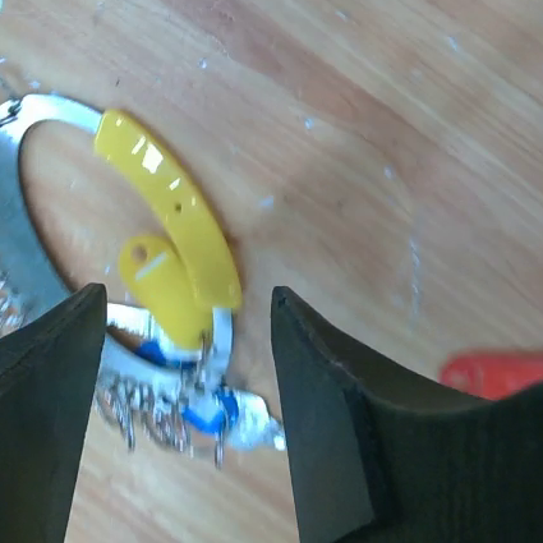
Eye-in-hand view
Pushing the red tag at (519, 374) over toward the yellow tag at (155, 290): right or left, camera view?
(A) left
(B) right
Answer:
(A) left
If the arm on the image's left takes whichever of the two is further left, which does it take, the yellow tag at (155, 290) or the red tag at (519, 374)?
(A) the red tag
(B) the yellow tag
Answer:
(B) the yellow tag
